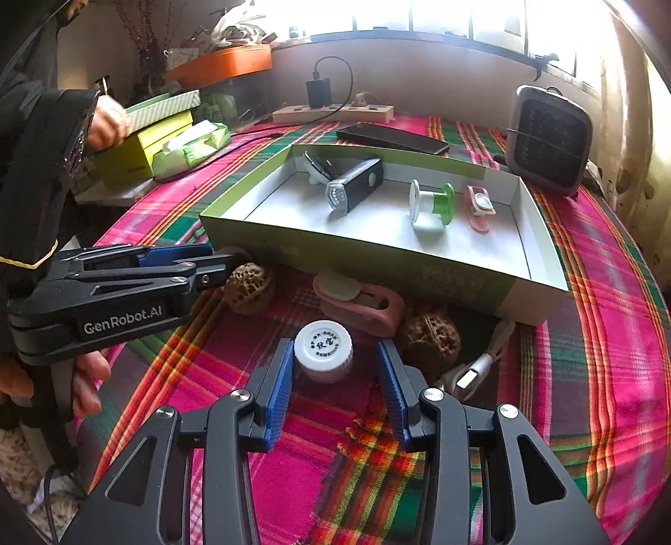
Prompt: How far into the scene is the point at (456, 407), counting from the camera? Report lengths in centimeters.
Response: 7.0 cm.

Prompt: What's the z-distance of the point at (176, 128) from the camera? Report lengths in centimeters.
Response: The camera is 38.0 cm from the point at (176, 128).

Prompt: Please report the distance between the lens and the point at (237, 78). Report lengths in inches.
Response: I'd say 17.3 in.

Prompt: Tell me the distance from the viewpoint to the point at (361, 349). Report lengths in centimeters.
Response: The depth is 13.0 cm.

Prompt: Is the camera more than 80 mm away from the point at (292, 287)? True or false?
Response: true

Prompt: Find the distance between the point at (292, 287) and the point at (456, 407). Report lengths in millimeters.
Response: The distance is about 119 mm.

